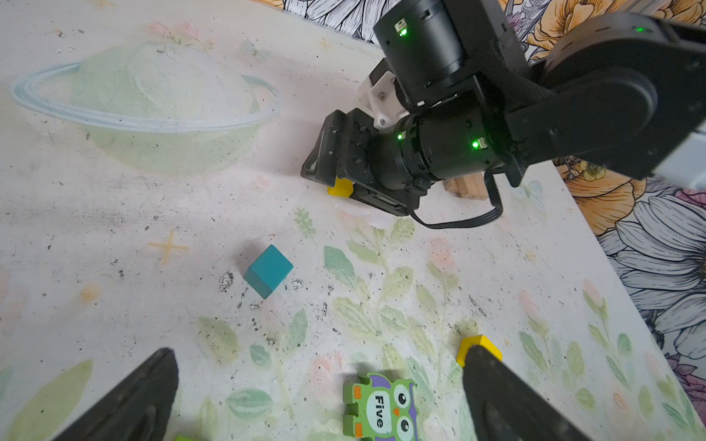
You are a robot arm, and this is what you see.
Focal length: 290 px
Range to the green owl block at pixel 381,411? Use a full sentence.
Measured from the camera, the green owl block at pixel 381,411 is 27.7 cm away.
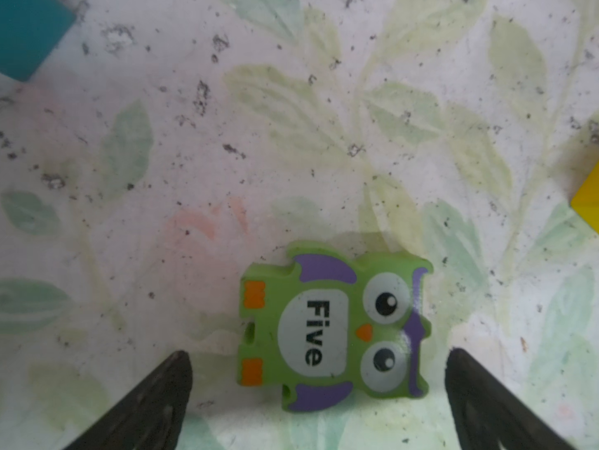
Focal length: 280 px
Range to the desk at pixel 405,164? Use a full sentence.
Measured from the camera, the desk at pixel 405,164 is 11.5 cm away.
